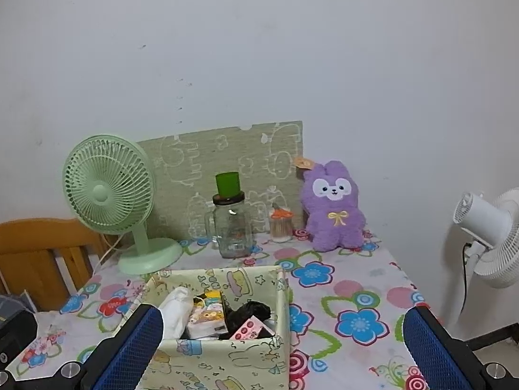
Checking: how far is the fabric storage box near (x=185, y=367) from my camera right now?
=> approx. 28.1 centimetres
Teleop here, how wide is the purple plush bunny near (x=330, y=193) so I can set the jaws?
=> approx. 11.8 centimetres
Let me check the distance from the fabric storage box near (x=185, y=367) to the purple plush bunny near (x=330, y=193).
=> approx. 48.4 centimetres
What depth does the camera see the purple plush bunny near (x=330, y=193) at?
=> approx. 65.1 centimetres
